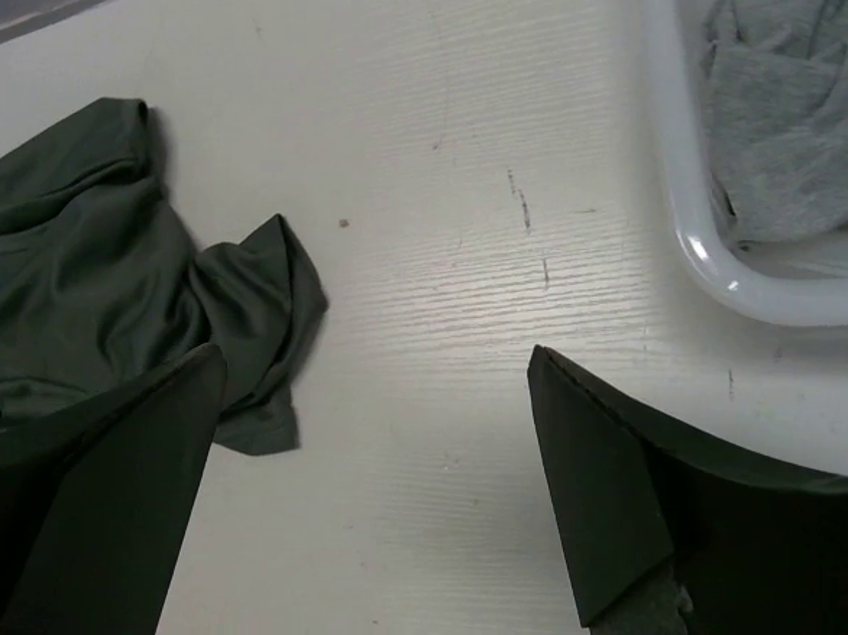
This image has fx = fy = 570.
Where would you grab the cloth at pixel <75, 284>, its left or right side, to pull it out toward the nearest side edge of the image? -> Left.
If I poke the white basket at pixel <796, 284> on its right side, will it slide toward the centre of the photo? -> Yes.
